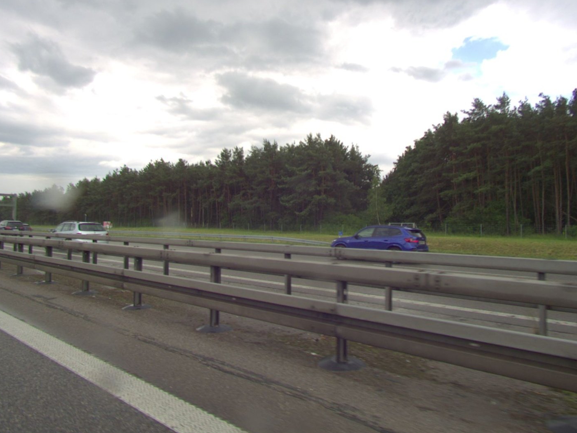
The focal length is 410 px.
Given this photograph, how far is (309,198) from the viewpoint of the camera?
5730 centimetres

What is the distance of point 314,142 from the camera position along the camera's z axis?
60.4m

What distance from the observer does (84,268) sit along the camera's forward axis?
1306cm

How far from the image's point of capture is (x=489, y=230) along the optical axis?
43.0 meters

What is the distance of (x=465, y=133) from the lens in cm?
4555

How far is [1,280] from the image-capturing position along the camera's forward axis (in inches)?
409

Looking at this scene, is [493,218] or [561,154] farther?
[493,218]

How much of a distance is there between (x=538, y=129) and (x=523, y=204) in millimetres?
10055

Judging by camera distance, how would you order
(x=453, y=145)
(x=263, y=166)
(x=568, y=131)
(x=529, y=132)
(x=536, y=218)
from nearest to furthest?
(x=568, y=131) → (x=529, y=132) → (x=536, y=218) → (x=453, y=145) → (x=263, y=166)

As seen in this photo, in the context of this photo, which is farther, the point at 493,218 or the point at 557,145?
the point at 493,218

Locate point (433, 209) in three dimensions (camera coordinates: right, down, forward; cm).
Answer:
(2029, -96, 5803)

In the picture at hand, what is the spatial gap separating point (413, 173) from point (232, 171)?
28605 millimetres

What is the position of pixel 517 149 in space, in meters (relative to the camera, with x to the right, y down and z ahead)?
(22.61, -6.42, 40.93)

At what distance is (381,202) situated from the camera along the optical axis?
52701 mm

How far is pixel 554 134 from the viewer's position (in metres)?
40.5

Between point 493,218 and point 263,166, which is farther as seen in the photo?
point 263,166

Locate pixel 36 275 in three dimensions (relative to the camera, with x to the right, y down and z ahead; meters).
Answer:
(-6.90, 1.56, 11.15)

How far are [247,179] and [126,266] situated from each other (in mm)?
63574

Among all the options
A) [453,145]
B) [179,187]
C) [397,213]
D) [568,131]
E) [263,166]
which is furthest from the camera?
[179,187]

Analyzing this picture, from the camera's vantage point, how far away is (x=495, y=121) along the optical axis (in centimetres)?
4314

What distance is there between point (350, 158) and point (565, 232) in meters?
34.6

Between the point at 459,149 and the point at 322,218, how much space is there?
21017 mm

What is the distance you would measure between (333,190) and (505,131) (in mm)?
22059
